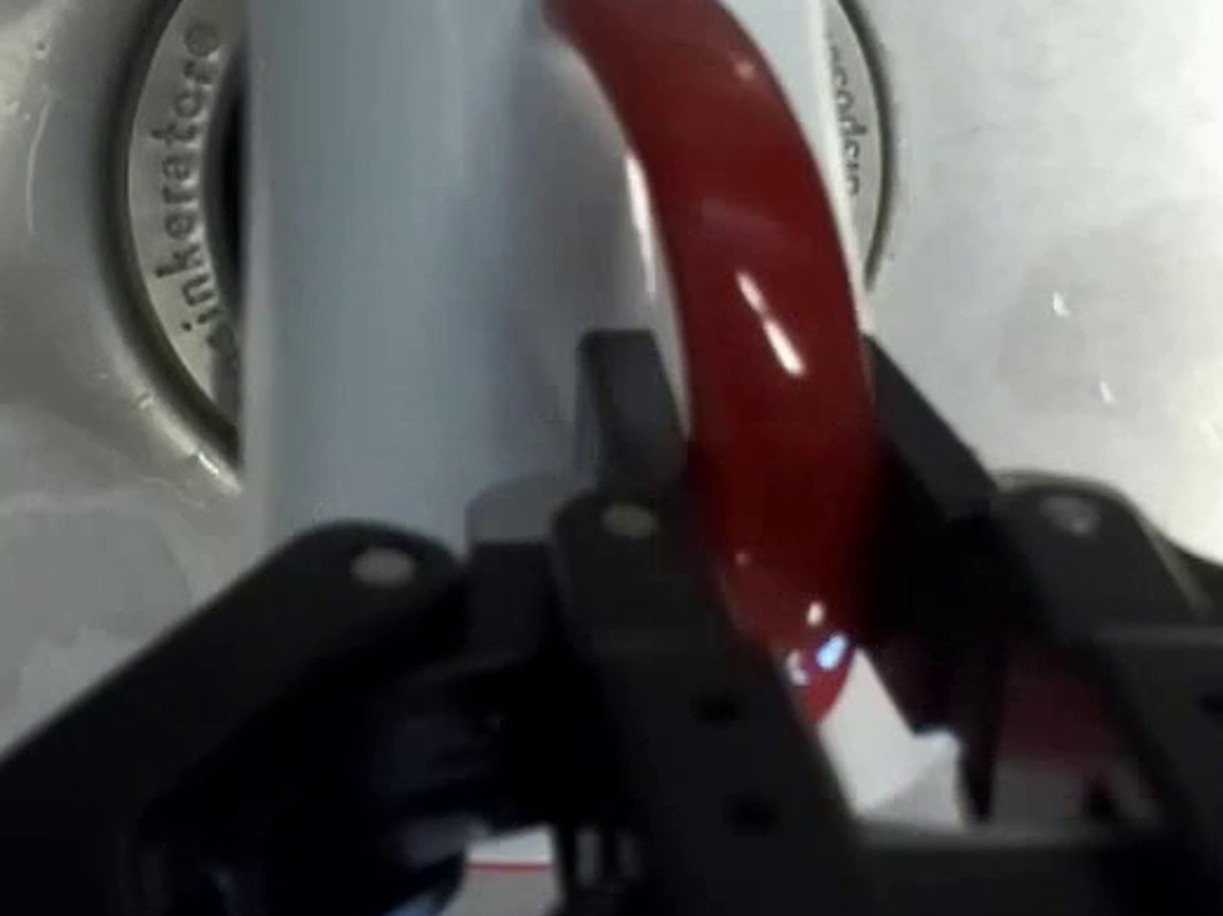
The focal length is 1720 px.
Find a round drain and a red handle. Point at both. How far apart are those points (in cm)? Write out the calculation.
Round drain: pixel (177, 193), depth ~ 25.6 cm
Red handle: pixel (742, 243), depth ~ 14.3 cm
Gap in the image plane ~ 6.5 cm
Depth gap = 25.6 - 14.3 = 11.3 cm
Total distance = sqrt(gap in the image plane**2 + depth gap**2) = sqrt(6.5**2 + 11.3**2) = 13.0 cm
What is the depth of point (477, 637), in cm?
12.0
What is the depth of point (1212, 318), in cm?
26.9
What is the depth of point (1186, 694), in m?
0.098
